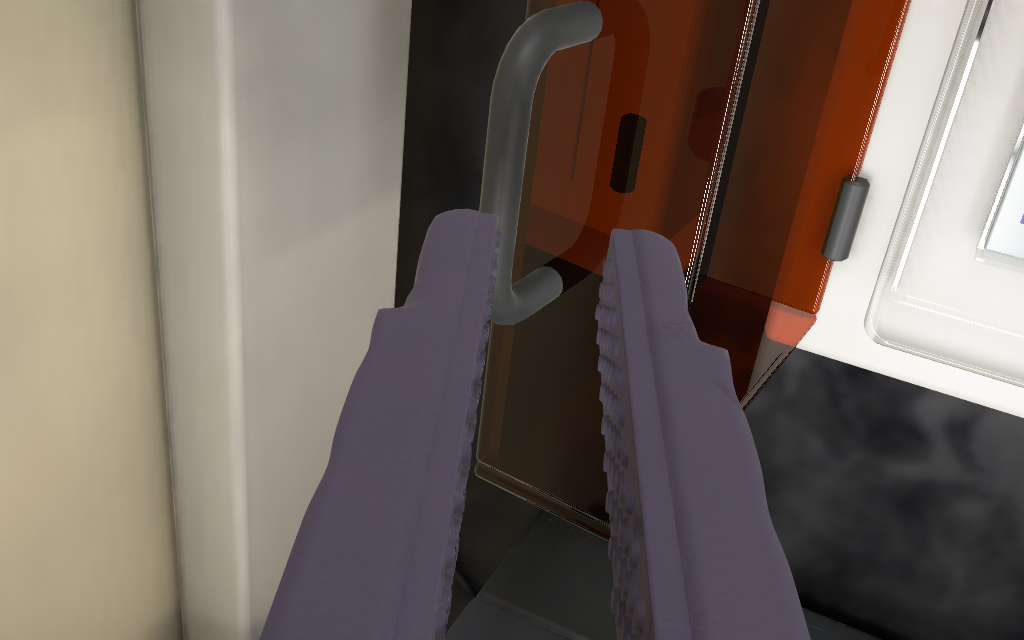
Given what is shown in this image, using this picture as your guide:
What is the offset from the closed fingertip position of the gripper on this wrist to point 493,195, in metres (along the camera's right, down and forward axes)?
(-0.010, -0.015, 0.022)

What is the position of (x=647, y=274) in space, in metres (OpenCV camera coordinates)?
(0.020, -0.007, 0.147)

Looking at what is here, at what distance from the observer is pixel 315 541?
0.294 ft

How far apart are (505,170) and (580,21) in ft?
0.11

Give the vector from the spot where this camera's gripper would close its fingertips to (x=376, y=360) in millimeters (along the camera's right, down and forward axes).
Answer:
(-23, 14, -50)

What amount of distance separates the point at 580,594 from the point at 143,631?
0.665 feet

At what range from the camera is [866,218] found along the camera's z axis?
34.6 cm

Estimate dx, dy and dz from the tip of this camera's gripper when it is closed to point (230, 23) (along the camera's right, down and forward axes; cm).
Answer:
(-9.7, -8.6, 14.6)

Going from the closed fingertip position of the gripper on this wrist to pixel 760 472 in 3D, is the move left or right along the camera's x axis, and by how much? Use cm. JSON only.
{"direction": "right", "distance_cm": 2.1}

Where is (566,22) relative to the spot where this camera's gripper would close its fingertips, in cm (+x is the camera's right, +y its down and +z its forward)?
(0.4, -4.7, 1.7)

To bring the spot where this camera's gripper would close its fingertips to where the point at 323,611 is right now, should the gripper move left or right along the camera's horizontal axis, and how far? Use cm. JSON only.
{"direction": "left", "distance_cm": 2.2}

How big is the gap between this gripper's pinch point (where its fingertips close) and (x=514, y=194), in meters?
0.03

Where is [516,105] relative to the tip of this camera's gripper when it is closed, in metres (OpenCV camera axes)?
(-0.006, -0.030, 0.013)

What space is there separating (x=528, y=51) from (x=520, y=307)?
56 millimetres

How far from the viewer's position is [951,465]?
432 mm

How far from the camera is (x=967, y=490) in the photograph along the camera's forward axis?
0.43 m

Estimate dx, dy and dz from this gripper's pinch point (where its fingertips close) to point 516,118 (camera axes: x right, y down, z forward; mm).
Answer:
(-6, -28, 14)

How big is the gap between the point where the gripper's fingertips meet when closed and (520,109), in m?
0.03

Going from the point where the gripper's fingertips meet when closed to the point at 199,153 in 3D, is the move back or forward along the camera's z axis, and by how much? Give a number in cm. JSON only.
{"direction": "forward", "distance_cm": 17.0}

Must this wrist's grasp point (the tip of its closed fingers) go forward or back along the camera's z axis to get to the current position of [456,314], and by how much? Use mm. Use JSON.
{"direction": "back", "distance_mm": 38}
